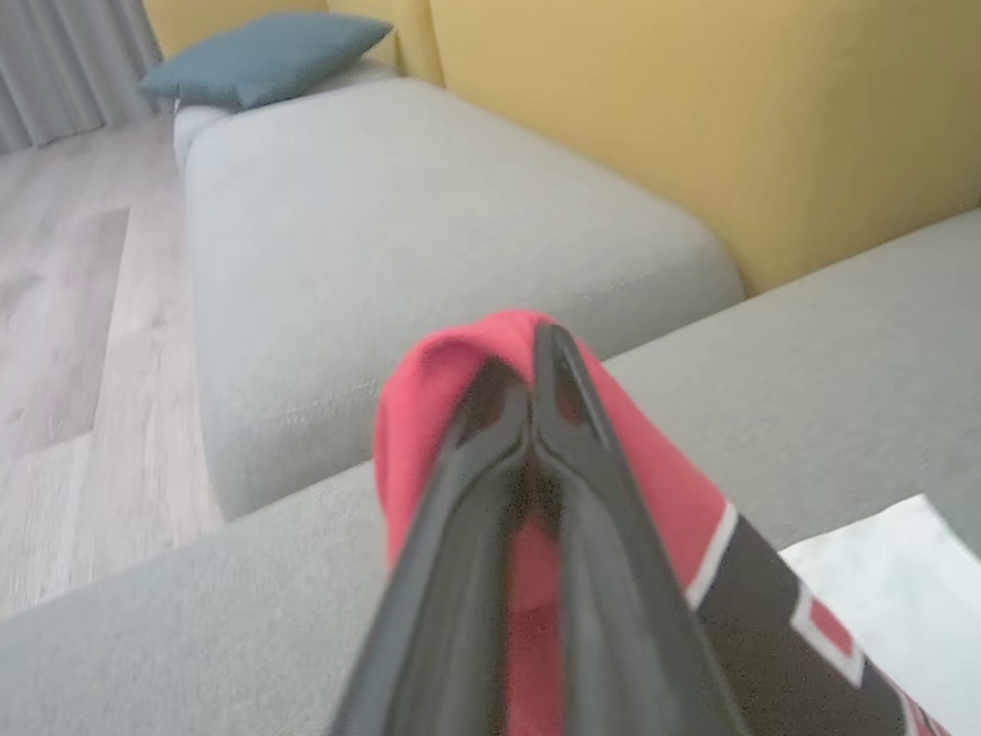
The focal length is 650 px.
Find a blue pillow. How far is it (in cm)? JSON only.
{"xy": [254, 66], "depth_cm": 146.7}
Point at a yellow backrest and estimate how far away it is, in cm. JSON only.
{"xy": [734, 24], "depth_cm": 65.6}
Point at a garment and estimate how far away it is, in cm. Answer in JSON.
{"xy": [806, 681], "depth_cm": 9.0}
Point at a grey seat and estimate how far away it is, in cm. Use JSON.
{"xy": [957, 370], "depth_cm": 41.0}
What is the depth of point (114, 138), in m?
2.919
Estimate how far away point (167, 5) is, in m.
2.335
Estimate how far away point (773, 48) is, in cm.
62.2
